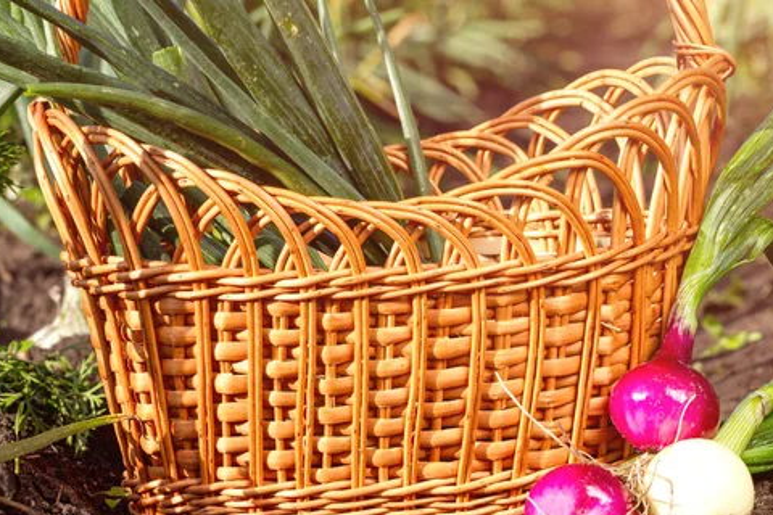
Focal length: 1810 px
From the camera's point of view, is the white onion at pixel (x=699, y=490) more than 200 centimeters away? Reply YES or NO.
NO
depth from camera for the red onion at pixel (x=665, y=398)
108.9 centimeters
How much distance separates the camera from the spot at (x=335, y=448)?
107.5 centimeters
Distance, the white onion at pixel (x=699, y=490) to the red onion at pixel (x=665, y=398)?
5.9 centimeters
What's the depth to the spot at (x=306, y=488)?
108.0 centimeters
